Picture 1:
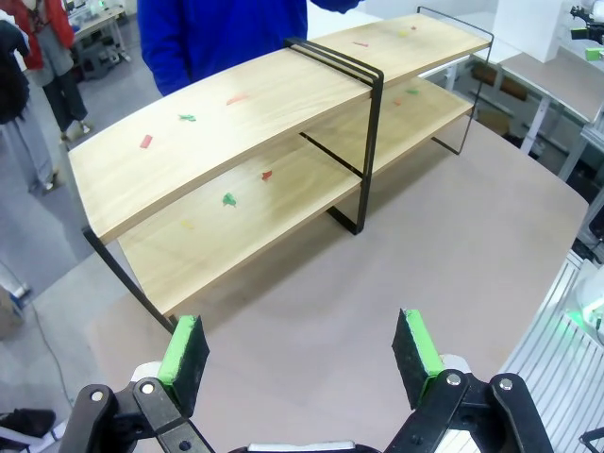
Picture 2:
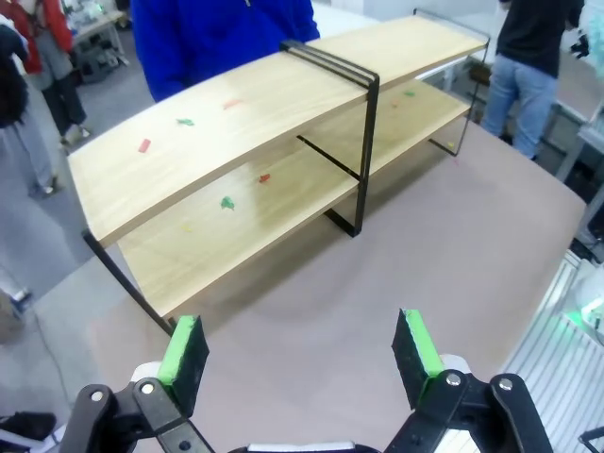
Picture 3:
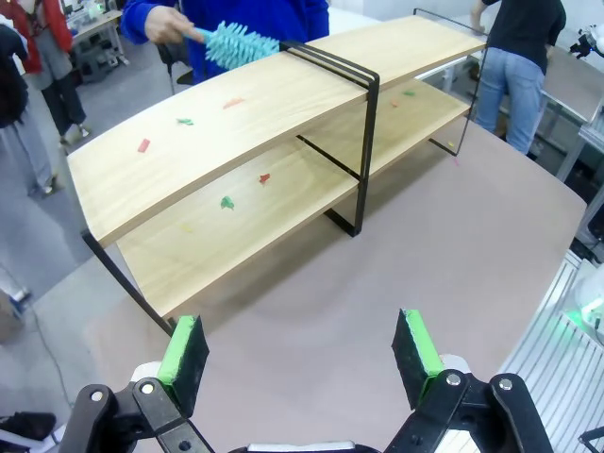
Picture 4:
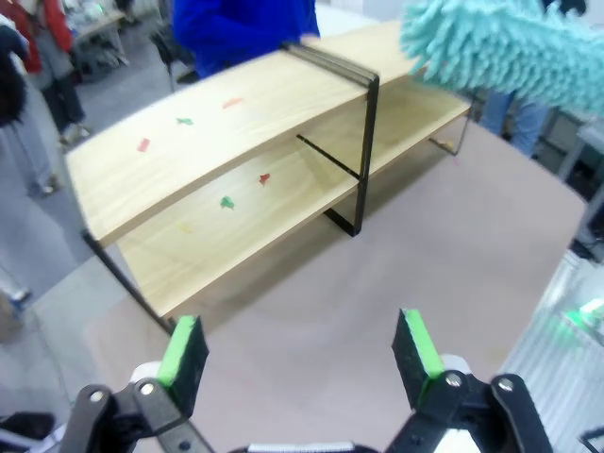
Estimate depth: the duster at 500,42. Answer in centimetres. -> 22.7 centimeters
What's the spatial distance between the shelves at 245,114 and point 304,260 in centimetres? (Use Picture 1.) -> 34.6 centimeters
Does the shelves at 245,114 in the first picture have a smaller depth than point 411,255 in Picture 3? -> yes
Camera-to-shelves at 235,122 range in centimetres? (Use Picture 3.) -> 40.8 centimeters
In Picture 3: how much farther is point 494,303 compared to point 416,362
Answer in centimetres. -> 48.9 centimeters
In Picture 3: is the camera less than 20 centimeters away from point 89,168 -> no
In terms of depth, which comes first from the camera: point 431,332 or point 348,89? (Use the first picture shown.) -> point 348,89
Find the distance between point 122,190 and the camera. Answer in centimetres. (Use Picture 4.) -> 34.5 centimeters
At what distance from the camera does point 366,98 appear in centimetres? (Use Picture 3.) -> 45.0 centimeters
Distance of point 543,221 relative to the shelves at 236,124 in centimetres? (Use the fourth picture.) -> 76.8 centimeters
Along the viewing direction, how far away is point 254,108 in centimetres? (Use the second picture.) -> 42.8 centimeters
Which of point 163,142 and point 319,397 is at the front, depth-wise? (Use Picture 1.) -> point 163,142
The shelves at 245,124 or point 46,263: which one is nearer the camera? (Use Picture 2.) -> the shelves at 245,124
